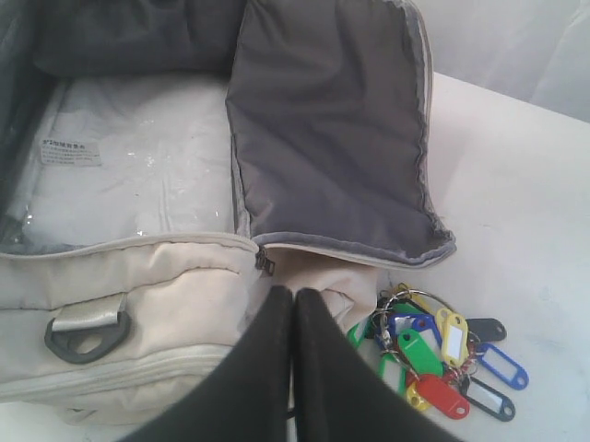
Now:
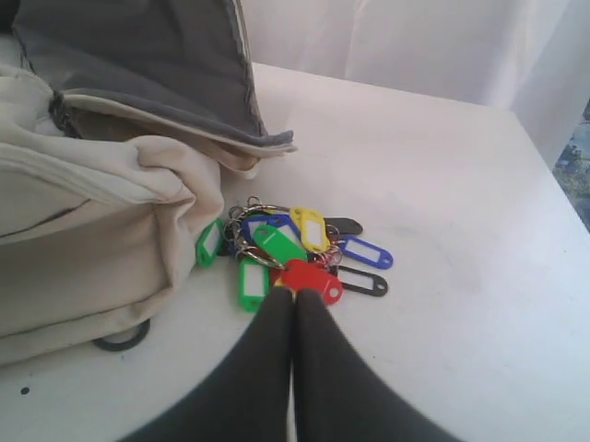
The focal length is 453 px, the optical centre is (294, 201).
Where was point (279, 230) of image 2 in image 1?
[422, 336]
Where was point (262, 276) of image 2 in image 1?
[399, 374]
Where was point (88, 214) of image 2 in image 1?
hidden
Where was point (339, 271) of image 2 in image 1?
[471, 383]
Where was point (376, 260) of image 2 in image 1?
[511, 378]
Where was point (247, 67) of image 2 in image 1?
[425, 128]
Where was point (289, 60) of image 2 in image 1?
[476, 64]
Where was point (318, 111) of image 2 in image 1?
[493, 156]
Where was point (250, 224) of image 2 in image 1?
[396, 320]
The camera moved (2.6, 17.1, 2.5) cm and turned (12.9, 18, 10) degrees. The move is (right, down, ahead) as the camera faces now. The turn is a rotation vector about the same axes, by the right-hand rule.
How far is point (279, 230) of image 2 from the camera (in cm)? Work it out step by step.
Same point in image 1: (422, 336)
Lens distortion: small
Without the rotation = (422, 336) rotated by (-12.9, -18, -10) degrees = (313, 434)
Parallax in y = 434 - 230 = 204 px
Pixels from centre = 434 - 201 = 233 px
Depth = (focal length · move down - pixels from centre · move ahead) / parallax = (453 · 17.1 - 233 · 2.5) / 204 = (7746.3 - 582.5) / 204 = 7163.8 / 204 = 35.1 cm
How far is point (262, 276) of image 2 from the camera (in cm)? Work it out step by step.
Same point in image 1: (399, 374)
Lens distortion: small
Without the rotation = (399, 374) rotated by (-12.9, -18, -10) degrees = (299, 484)
Parallax in y = 484 - 276 = 208 px
Pixels from centre = 484 - 201 = 283 px
Depth = (focal length · move down - pixels from centre · move ahead) / parallax = (453 · 17.1 - 283 · 2.5) / 208 = (7746.3 - 707.5) / 208 = 7038.8 / 208 = 33.8 cm
